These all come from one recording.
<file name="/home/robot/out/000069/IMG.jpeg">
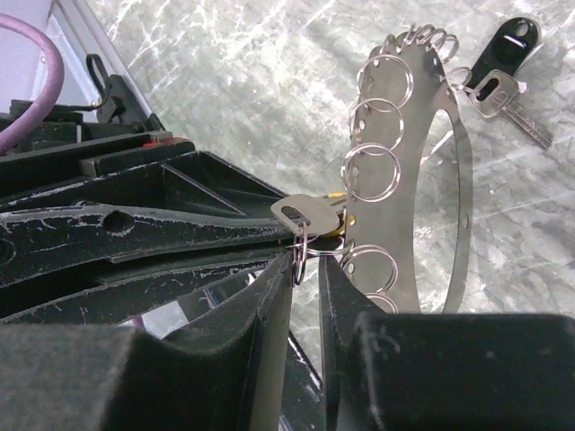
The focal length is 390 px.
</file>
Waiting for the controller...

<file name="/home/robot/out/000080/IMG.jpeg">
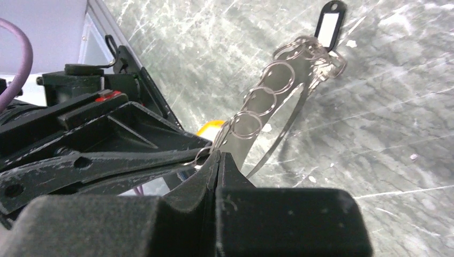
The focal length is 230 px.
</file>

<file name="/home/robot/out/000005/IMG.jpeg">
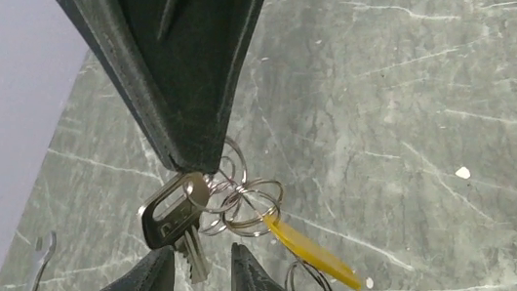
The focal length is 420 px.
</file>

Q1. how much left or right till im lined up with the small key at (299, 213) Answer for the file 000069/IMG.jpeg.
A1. I'd say 3 millimeters left.

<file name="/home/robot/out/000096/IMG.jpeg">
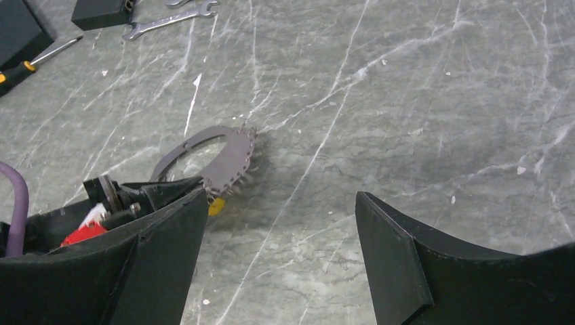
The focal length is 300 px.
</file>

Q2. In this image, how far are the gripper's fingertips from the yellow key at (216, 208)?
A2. approx 224 millimeters

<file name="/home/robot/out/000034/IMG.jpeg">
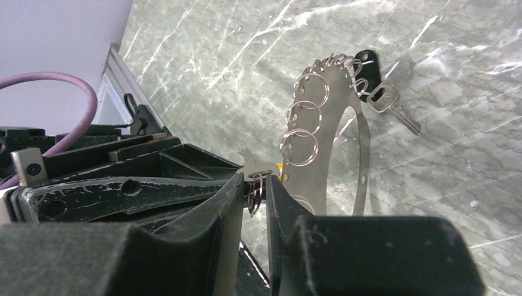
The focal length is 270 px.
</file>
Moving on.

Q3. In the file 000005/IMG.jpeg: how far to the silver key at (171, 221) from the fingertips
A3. Estimated at 27 millimeters.

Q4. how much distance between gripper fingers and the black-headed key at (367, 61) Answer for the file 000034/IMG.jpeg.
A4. I'd put it at 158 millimeters.

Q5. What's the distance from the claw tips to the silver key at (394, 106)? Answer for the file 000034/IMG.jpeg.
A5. About 153 millimeters from the silver key at (394, 106).

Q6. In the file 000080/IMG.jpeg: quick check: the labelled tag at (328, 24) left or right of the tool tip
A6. That's right.

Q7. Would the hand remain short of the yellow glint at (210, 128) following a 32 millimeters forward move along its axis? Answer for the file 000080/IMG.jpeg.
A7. yes

